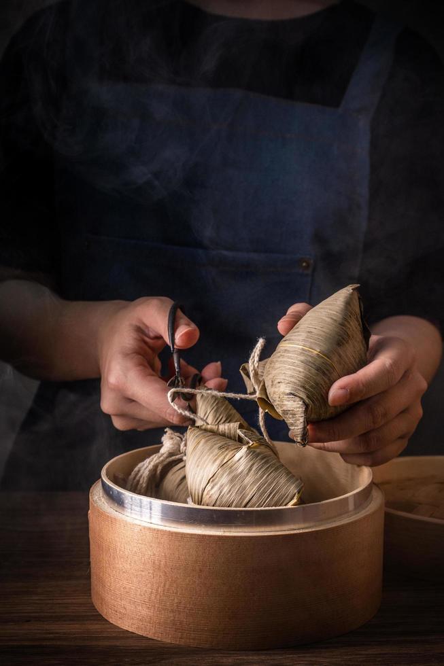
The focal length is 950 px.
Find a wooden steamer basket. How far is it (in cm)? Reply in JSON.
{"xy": [240, 559], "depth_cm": 61.5}
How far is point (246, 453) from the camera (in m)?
0.669
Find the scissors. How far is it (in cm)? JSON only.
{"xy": [176, 361], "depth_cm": 76.2}
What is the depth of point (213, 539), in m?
0.614
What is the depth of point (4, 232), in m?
1.023
